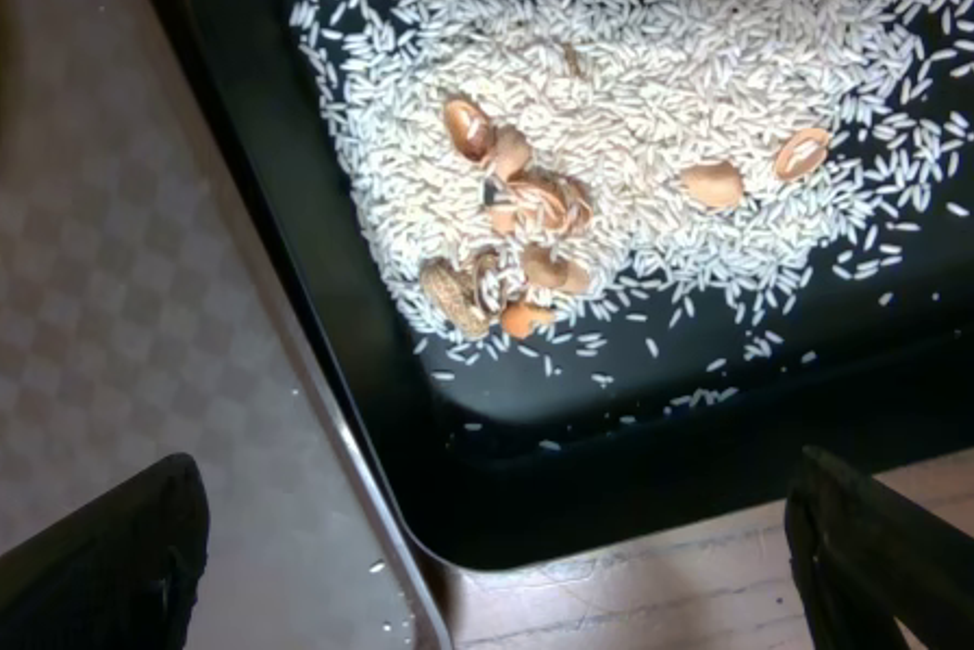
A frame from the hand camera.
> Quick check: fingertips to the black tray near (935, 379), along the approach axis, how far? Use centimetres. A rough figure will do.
About 10 cm
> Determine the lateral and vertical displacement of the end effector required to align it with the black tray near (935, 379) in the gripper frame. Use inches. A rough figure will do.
5 in right; 2 in down
